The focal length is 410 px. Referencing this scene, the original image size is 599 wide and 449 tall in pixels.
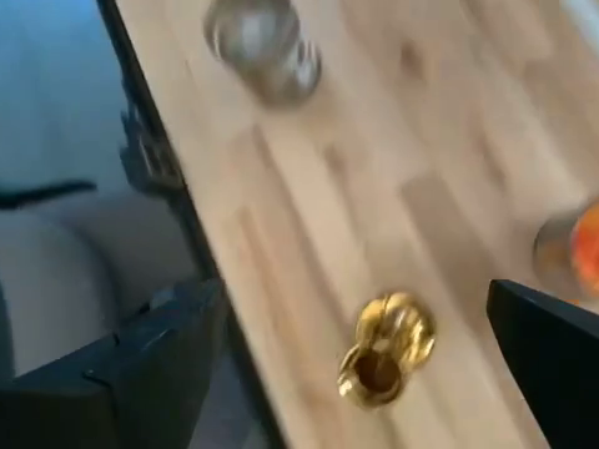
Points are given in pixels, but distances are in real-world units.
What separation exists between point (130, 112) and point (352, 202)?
24.8cm

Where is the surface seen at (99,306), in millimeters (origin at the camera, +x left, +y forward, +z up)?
(288, 603, -118)

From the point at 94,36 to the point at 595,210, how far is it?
0.53 metres

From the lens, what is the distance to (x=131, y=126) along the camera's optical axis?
1.333 feet

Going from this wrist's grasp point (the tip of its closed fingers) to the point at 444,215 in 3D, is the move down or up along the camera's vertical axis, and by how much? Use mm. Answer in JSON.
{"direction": "up", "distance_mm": 27}

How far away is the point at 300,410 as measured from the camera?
0.36 metres

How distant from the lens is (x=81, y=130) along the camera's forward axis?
148.2 centimetres

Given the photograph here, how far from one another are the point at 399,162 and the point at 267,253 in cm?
14.9

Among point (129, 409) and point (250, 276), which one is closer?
point (129, 409)

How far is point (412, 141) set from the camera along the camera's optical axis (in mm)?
359

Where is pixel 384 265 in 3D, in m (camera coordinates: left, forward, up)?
(-0.076, 0.354, -0.036)

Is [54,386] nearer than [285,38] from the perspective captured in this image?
Yes

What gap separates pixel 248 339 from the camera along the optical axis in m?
0.38

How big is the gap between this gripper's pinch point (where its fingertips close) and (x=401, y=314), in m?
0.24

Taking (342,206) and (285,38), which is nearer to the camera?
(285,38)

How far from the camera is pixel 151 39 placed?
46.0cm

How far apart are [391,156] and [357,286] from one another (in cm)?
12.1

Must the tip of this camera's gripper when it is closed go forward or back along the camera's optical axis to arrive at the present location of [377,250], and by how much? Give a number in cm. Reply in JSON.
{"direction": "forward", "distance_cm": 24.9}

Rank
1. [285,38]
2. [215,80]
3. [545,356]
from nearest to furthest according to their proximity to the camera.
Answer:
[545,356] → [285,38] → [215,80]

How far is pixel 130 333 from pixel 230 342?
32.9 centimetres

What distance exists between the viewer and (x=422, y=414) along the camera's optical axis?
1.079 ft

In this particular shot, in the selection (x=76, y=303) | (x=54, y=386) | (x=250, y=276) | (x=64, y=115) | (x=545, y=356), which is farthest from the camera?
(x=64, y=115)

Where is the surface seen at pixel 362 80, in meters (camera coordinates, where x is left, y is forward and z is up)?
(-0.060, 0.380, 0.137)

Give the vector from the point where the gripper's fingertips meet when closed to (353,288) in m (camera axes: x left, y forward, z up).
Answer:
(-0.031, 0.252, -0.039)

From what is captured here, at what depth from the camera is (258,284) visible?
1.269 feet

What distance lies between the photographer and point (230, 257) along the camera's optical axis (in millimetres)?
399

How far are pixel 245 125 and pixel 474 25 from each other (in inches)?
9.25
